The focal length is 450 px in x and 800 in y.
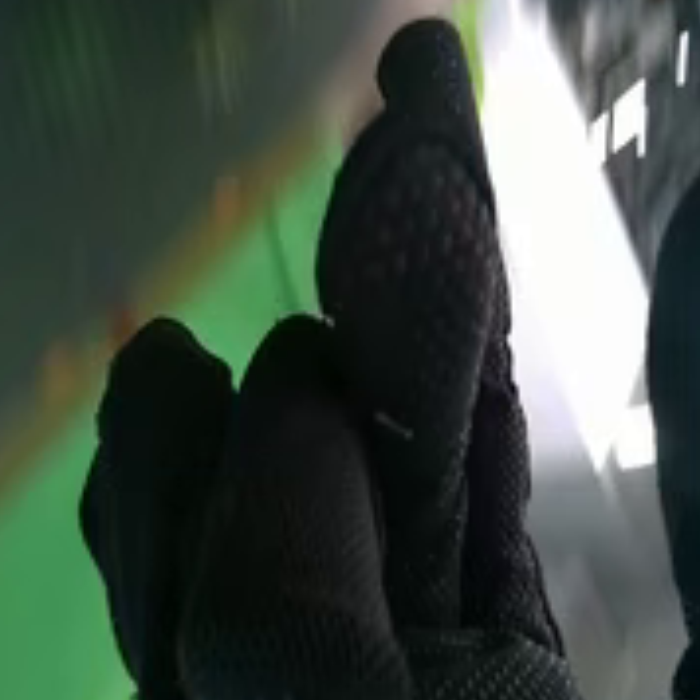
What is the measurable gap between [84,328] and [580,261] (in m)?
3.088

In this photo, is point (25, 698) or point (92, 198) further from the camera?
point (25, 698)

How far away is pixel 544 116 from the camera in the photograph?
2.796m

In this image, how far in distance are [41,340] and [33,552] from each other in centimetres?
104.1

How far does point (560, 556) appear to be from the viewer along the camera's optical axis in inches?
121.75

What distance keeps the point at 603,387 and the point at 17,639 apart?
3.169 m

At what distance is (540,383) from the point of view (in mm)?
2996

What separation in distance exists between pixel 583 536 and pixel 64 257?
11.198ft

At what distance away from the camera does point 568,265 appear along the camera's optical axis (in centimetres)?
287.5

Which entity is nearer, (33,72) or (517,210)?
(33,72)

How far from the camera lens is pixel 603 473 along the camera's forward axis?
3014 mm

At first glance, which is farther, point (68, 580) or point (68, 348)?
point (68, 580)

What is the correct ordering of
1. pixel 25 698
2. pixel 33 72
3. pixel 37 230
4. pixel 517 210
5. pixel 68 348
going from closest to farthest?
pixel 33 72
pixel 37 230
pixel 68 348
pixel 25 698
pixel 517 210

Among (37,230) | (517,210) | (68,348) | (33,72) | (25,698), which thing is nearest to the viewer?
(33,72)

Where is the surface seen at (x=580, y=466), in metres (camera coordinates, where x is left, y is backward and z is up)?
(-1.574, -3.031, -0.447)

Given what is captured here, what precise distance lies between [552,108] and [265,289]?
225.0 cm

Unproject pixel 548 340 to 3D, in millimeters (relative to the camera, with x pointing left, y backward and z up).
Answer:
(-1299, -2909, 36)

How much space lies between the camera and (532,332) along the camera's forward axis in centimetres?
292.0

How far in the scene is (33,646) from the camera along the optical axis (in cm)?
107.3

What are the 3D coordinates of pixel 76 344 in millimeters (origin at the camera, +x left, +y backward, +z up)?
(203, -326, 2)

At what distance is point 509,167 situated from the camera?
9.078ft

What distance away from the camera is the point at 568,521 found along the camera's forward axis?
3.084m

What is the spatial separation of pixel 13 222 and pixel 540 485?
10.850ft
